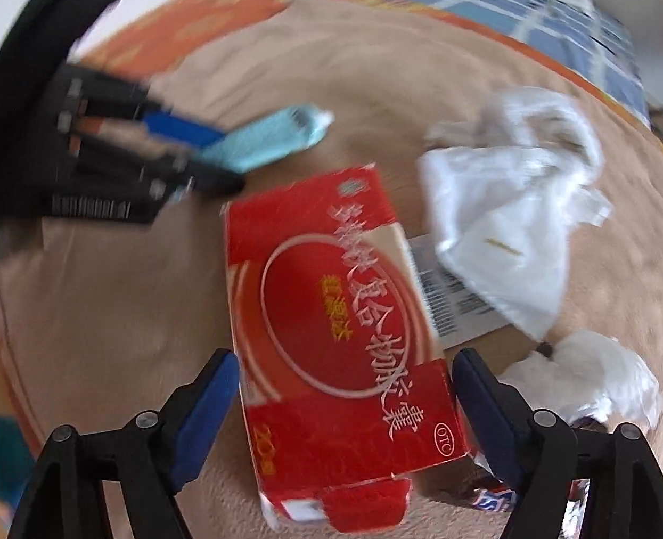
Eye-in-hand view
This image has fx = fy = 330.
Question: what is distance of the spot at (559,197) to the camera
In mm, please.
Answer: 133 mm

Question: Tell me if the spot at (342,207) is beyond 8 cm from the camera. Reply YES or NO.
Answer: YES

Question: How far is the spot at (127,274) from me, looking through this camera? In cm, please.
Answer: 16.8 cm

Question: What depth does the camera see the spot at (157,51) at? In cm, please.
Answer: 34.4 cm

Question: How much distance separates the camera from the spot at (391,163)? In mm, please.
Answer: 188 mm

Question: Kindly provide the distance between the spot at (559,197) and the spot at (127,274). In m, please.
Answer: 0.242 m

